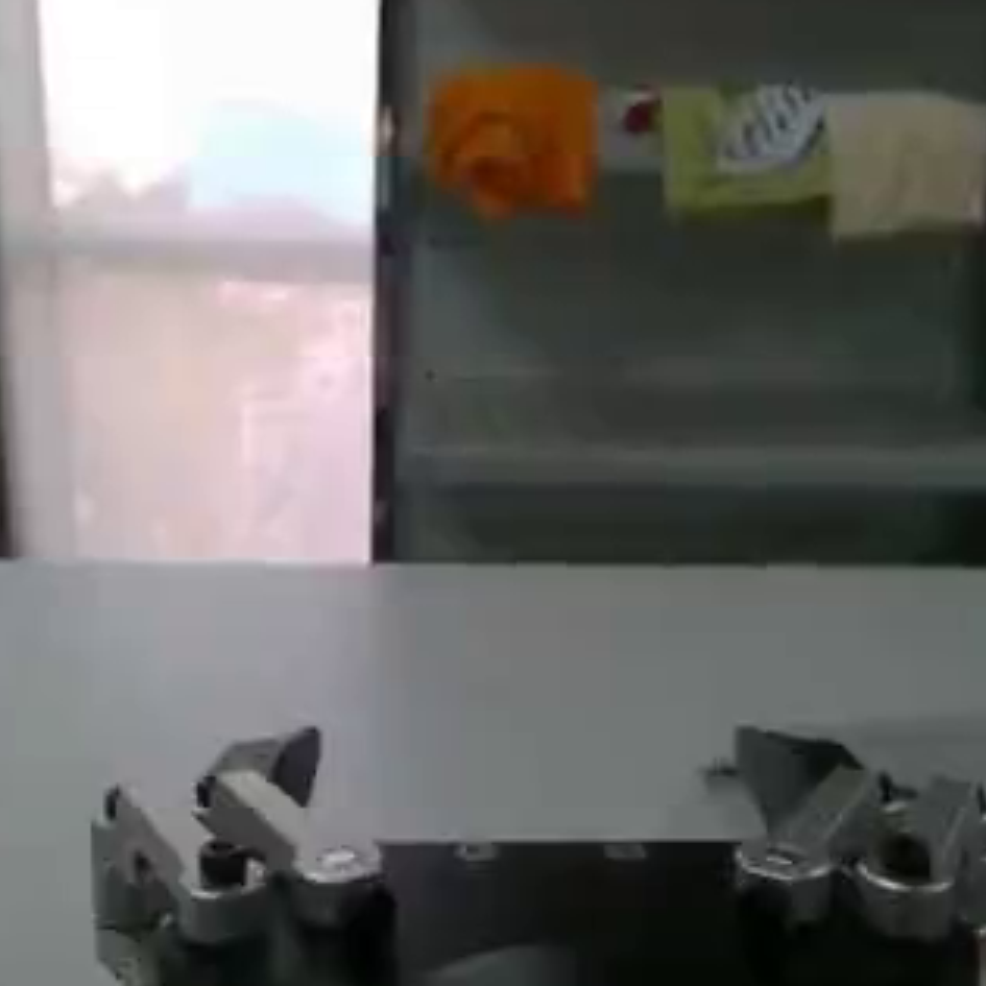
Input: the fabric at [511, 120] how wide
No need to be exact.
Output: 186 millimetres
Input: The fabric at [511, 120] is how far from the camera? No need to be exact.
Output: 1115 millimetres
